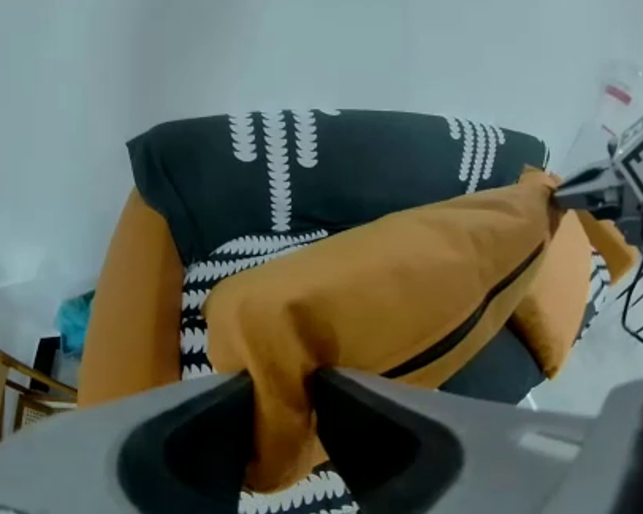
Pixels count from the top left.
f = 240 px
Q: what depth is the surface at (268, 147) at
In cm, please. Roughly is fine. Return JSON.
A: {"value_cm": 45}
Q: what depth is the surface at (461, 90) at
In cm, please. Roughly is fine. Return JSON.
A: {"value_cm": 57}
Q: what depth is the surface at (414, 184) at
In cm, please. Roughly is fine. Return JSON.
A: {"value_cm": 63}
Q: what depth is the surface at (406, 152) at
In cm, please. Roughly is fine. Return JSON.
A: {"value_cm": 57}
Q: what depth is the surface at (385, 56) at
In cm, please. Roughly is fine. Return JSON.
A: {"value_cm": 45}
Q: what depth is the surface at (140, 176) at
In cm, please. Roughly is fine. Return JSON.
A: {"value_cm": 36}
